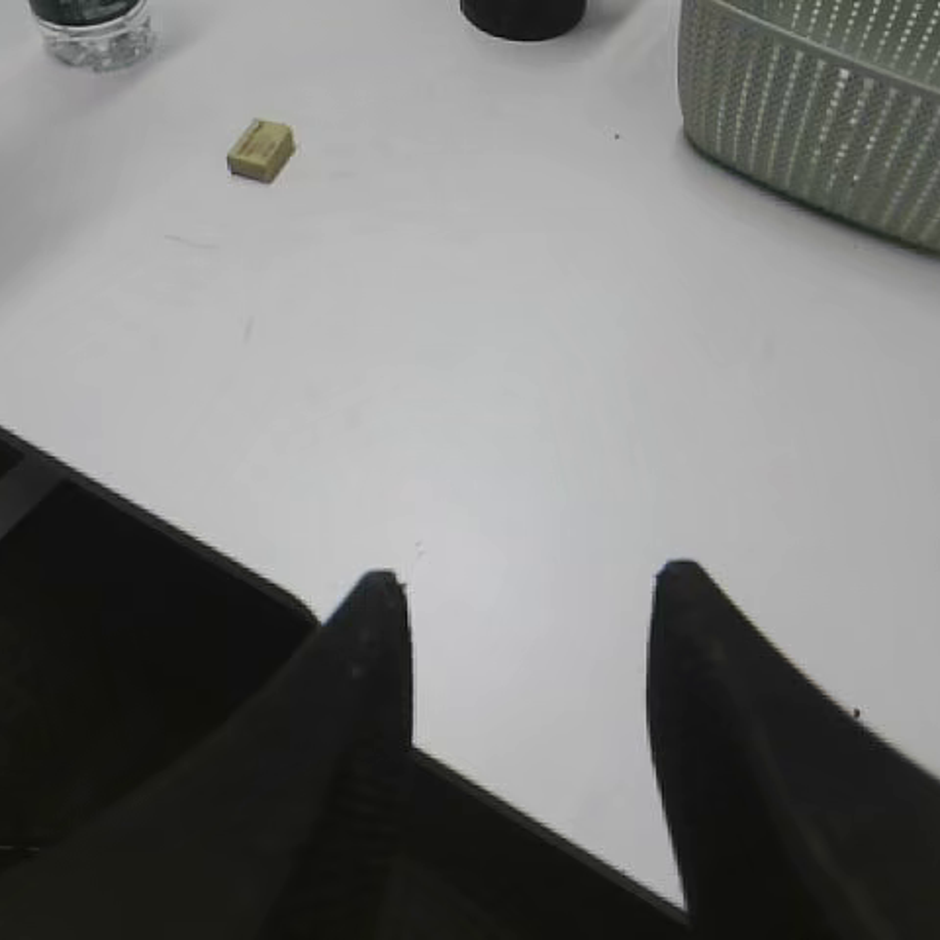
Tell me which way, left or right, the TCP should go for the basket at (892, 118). Right, I think.
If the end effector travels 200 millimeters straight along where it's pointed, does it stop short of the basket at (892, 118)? yes
